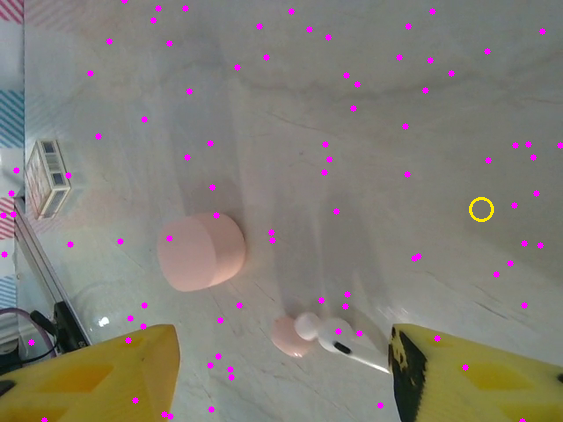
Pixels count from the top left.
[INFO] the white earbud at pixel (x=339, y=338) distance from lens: 0.145 m
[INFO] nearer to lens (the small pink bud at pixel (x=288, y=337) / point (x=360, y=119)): Point (x=360, y=119)
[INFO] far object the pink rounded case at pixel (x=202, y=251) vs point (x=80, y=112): Point (x=80, y=112)
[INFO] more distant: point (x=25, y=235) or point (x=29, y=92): Point (x=25, y=235)
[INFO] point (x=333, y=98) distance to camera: 0.141 m
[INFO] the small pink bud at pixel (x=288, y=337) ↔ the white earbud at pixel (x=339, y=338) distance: 0.029 m
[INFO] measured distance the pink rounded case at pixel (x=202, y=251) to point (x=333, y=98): 0.097 m
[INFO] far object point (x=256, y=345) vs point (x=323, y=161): Point (x=256, y=345)
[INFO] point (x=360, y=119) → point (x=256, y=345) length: 0.137 m
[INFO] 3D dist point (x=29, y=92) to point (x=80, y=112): 0.160 m
